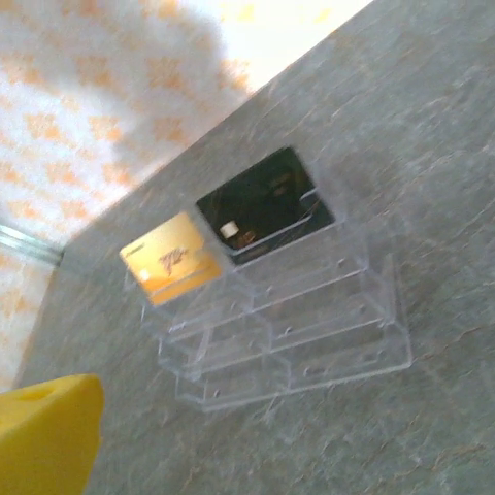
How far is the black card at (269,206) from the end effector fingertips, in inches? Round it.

Around 7 in, I'd say.

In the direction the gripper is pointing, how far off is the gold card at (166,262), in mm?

Around 212 mm forward.

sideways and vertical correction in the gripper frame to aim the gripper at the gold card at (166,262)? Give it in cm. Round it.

You'd move 11 cm left and 8 cm down.

